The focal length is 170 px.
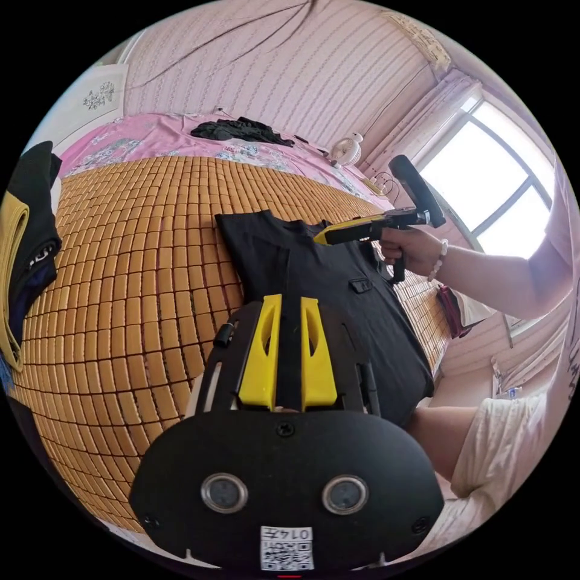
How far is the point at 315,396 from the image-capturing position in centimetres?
6.1

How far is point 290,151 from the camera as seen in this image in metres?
0.86

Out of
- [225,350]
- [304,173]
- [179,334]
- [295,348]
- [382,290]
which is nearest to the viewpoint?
[225,350]

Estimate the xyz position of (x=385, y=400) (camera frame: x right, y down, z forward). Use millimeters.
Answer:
(204, 230, 298)

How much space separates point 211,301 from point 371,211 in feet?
3.35

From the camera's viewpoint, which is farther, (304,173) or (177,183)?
(304,173)

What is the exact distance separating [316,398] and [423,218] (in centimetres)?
29.1

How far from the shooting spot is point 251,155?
1.969ft

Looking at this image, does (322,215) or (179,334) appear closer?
(179,334)

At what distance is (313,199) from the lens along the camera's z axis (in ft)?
1.92

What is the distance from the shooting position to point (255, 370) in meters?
0.07

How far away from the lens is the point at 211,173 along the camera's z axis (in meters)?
0.41

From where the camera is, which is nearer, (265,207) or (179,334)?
(179,334)

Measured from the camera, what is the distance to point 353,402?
0.06m

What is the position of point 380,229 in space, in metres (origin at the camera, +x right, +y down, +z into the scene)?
(0.137, -0.103, 0.233)

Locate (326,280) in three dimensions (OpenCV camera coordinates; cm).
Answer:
(7.9, -3.5, 39.0)

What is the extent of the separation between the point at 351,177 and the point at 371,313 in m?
1.30

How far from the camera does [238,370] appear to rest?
0.07 metres

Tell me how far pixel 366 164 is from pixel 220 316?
105.02 inches

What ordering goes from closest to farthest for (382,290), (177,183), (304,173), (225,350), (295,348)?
(225,350) < (295,348) < (177,183) < (382,290) < (304,173)

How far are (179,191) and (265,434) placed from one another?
497 mm

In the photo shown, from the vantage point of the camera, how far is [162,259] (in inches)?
9.37

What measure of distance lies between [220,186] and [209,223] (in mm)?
175
